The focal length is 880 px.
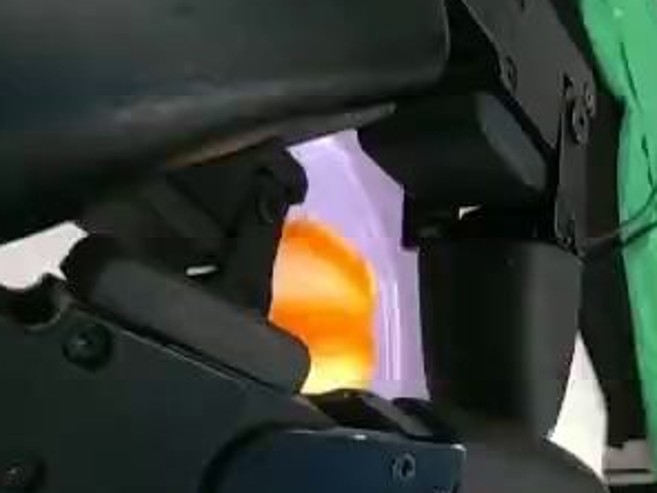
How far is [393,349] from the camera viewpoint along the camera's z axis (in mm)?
424

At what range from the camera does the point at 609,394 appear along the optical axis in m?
0.820

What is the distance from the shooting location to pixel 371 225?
0.419 m

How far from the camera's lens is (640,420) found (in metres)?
0.818

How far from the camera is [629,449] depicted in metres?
0.863

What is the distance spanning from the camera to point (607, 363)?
79.4cm
